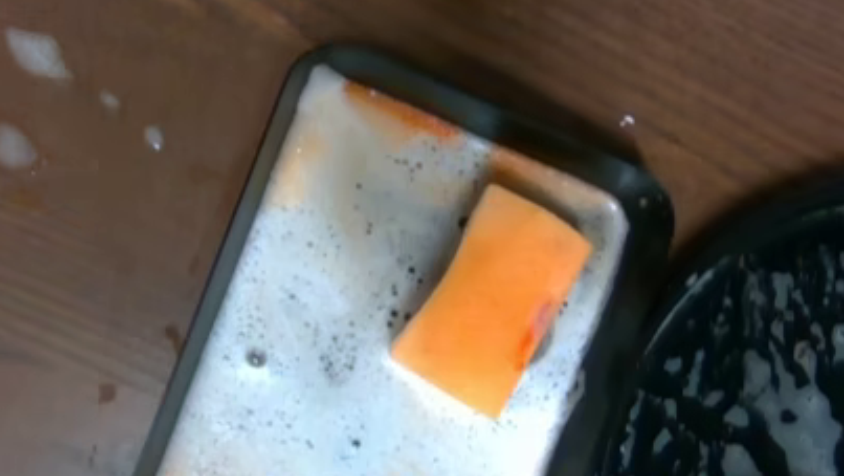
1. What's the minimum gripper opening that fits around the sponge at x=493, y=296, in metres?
0.054
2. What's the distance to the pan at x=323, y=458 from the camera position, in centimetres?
32.0
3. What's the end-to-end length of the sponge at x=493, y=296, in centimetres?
9.5
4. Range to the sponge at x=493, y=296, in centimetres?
30.4
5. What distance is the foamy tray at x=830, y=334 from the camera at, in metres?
0.353
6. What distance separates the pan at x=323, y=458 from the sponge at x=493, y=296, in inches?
4.3
